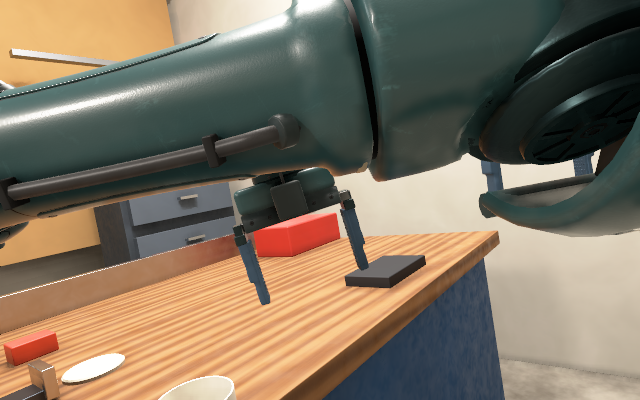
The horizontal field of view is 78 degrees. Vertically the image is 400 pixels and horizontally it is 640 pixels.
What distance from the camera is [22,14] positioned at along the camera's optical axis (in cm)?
265.7

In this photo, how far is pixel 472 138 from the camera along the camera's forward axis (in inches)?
6.74

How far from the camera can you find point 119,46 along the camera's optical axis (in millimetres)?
3144

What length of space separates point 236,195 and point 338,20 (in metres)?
0.310

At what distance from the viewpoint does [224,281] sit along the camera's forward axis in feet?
4.606

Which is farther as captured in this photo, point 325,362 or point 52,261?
point 52,261

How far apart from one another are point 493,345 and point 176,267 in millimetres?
1285

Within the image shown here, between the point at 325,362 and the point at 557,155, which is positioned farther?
the point at 325,362

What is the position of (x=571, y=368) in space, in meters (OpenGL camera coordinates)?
(1.260, -0.844, -1.983)

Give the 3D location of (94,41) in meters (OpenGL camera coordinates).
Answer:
(-1.709, 1.201, -3.000)

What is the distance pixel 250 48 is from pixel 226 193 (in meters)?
3.123

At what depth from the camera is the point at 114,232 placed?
2688 millimetres

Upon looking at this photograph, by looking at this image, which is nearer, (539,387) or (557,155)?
(557,155)

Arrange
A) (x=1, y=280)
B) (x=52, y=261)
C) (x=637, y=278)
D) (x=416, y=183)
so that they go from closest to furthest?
(x=637, y=278) → (x=416, y=183) → (x=1, y=280) → (x=52, y=261)

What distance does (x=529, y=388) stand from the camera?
6.182 ft

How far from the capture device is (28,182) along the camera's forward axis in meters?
0.155

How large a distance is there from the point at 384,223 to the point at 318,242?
0.864 m

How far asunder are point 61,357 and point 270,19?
3.407 feet

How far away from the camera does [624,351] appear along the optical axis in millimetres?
1835

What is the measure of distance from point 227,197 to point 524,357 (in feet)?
7.525

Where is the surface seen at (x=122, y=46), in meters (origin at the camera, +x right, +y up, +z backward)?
(-1.578, 1.226, -3.163)

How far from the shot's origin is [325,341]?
0.743 metres

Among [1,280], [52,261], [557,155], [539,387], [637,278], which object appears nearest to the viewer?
[557,155]
